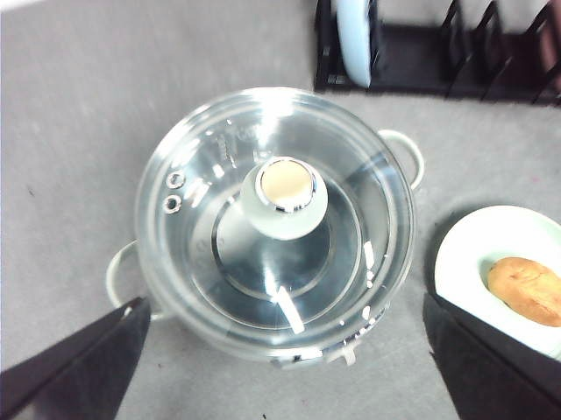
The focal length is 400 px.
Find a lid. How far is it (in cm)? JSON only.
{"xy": [275, 209], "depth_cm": 29.4}
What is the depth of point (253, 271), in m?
0.440
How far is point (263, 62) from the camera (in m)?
0.577
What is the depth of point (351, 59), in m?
0.485
